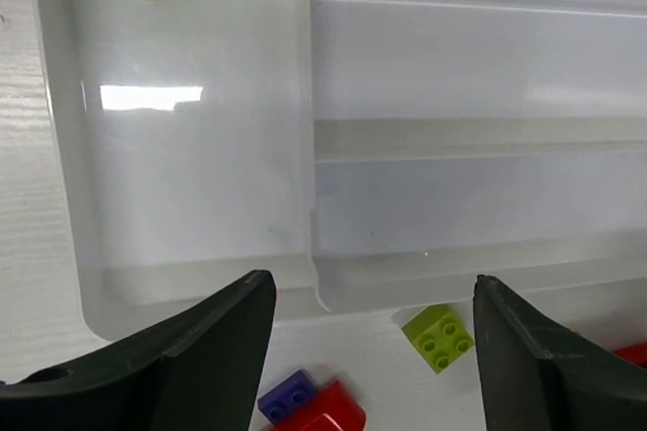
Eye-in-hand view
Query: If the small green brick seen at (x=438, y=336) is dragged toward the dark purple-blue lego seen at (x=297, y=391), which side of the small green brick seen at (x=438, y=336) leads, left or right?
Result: Left
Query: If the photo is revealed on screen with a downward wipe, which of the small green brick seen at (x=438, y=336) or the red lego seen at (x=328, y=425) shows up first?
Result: The small green brick
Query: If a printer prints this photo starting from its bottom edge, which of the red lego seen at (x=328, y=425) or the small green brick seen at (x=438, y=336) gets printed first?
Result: The red lego
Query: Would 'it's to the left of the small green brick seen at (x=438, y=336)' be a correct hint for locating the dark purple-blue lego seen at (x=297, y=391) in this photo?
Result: Yes
